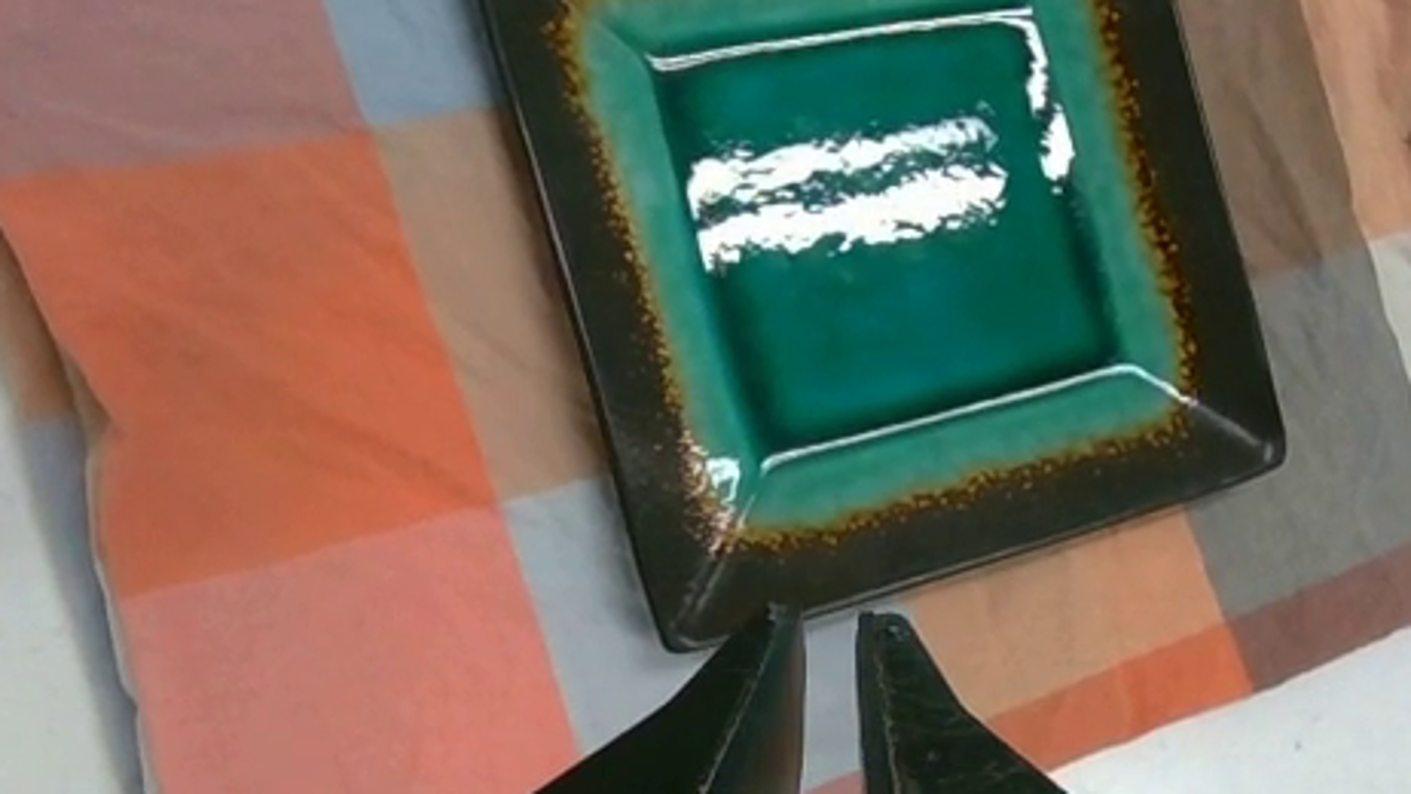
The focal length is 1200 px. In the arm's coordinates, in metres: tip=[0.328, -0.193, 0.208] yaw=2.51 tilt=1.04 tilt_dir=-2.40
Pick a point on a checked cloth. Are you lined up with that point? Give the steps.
Checked cloth: pixel (255, 337)
Spot straight below the gripper: (636, 637)
Offset right in the image ≈ -0.097 m
Offset up in the image ≈ 0.075 m
Image right, in the arm's axes = (cos(yaw), sin(yaw)) = (cos(2.51), sin(2.51)) = (-0.807, 0.590)
Image up, in the arm's axes = (-sin(yaw), cos(yaw)) = (-0.590, -0.807)
Move = offset right · image right + offset up · image up = -0.097 · (-0.807, 0.590) + 0.075 · (-0.590, -0.807) = (0.034, -0.118) m
Target = tip + move = (0.328, -0.193) + (0.034, -0.118) = (0.362, -0.311) m
Length of the move = √(0.034² + (-0.118)²) = 0.123 m
Lined up (within 0.02 m)? 0.123 ≥ 0.02, so no
